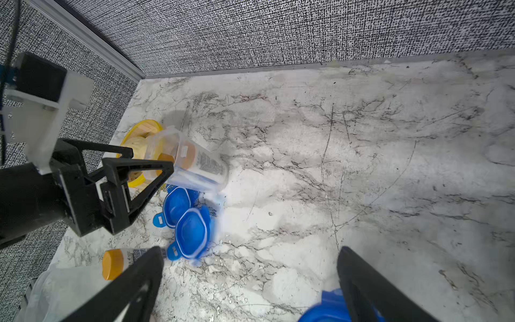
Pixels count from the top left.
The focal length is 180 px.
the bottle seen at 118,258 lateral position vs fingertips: left by 20.9 cm
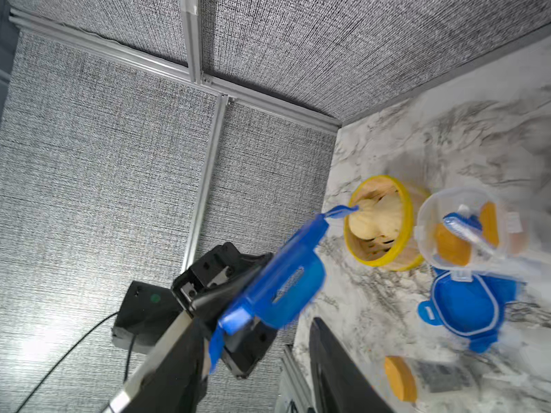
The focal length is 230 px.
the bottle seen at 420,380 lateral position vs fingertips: right by 19.0 cm
